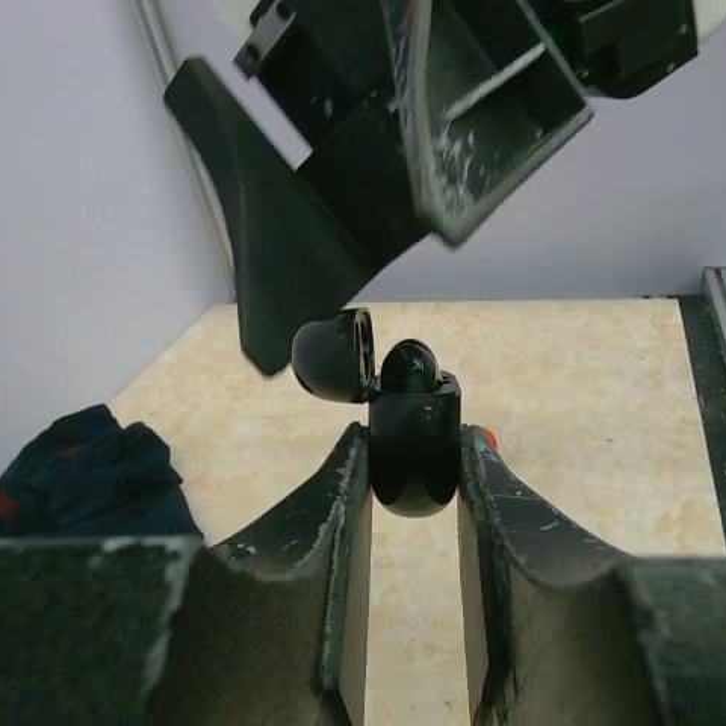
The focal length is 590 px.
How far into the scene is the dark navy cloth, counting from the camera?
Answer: 54.1cm
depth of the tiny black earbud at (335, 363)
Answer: 12.4cm
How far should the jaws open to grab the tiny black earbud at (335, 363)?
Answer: 1.8cm
